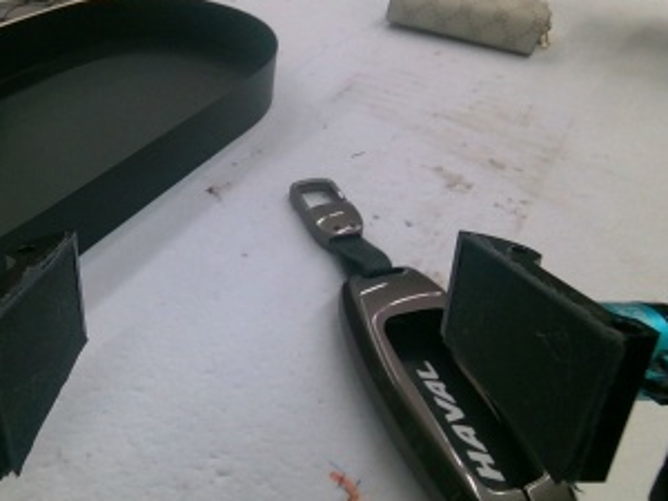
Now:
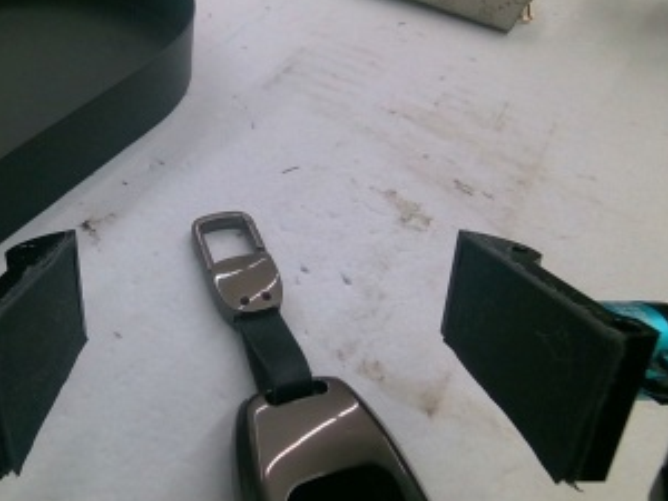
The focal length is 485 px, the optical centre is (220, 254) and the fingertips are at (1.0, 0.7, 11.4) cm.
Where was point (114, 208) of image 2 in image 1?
[229, 179]
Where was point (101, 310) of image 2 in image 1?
[230, 241]
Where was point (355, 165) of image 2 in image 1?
[408, 151]
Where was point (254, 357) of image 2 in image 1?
[348, 261]
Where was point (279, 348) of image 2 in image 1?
[366, 253]
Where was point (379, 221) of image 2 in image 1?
[431, 187]
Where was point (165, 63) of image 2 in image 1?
[251, 87]
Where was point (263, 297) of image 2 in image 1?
[350, 226]
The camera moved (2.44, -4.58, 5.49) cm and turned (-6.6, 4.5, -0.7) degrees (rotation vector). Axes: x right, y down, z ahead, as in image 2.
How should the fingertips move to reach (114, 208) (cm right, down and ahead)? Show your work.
Same point in image 1: (229, 179)
Lens distortion: small
With the camera's turn undone = (229, 179) rotated by (6.6, -4.5, 0.7) degrees = (192, 120)
Shift in y = 120 − 208 = -88 px
Pixels from centre = 120 − 254 = -134 px
Depth = (focal length × move down − pixels from centre × move ahead) ÷ shift = (485 × (-4.58) − (-134) × 5.49) ÷ (-88) = (-2221.3 − (-735.66)) ÷ (-88) = -1485.64 ÷ (-88) = 16.9 cm
Right of the camera = (x − centre x) × depth ÷ focal length = (114 − 220) × 16.9 ÷ 485 = -3.7 cm
Down from the camera = (y − centre y) × depth ÷ focal length = (208 − 254) × 16.9 ÷ 485 = -1.6 cm
Offset = (right, down, depth) − fingertips = (-3.7, -1.6, 16.9) − (1.0, 0.7, 11.4) = (-4.7, -2.3, 5.5) cm
Between the fingers? no
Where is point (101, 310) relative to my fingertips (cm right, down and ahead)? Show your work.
Same point in image 1: (230, 241)
Lens distortion: small
With the camera's turn undone = (230, 241) rotated by (6.6, -4.5, 0.7) degrees = (192, 184)
Shift in y = 184 − 310 = -126 px
Pixels from centre = 184 − 254 = -70 px
Depth = (focal length × move down − pixels from centre × move ahead) ÷ shift = (485 × (-4.58) − (-70) × 5.49) ÷ (-126) = (-2221.3 − (-384.3)) ÷ (-126) = -1837 ÷ (-126) = 14.6 cm
Right of the camera = (x − centre x) × depth ÷ focal length = (101 − 220) × 14.6 ÷ 485 = -3.6 cm
Down from the camera = (y − centre y) × depth ÷ focal length = (310 − 254) × 14.6 ÷ 485 = 1.7 cm
Offset = (right, down, depth) − fingertips = (-3.6, 1.7, 14.6) − (1.0, 0.7, 11.4) = (-4.6, 1.0, 3.2) cm
Between the fingers? no
